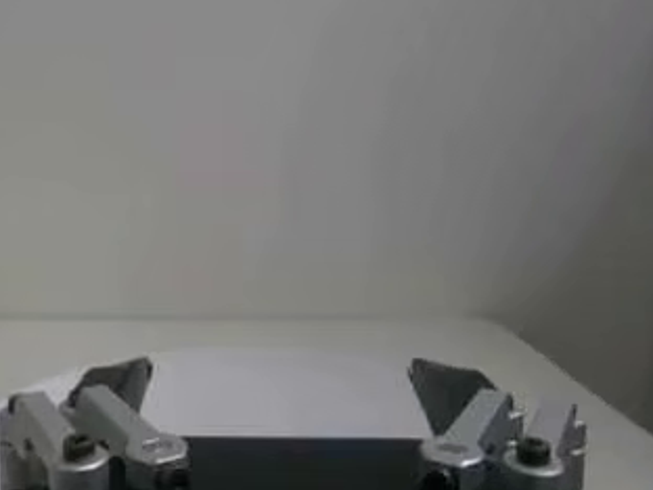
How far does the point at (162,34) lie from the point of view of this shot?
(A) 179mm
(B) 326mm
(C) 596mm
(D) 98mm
(C) 596mm

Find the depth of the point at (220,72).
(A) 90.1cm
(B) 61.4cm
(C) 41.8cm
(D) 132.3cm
(B) 61.4cm

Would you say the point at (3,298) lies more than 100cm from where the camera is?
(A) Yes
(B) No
(B) No

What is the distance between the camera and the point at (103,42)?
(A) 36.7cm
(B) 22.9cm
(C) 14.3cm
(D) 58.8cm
(D) 58.8cm

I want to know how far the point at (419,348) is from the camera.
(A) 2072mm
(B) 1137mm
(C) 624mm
(C) 624mm

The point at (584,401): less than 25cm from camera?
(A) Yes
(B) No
(B) No

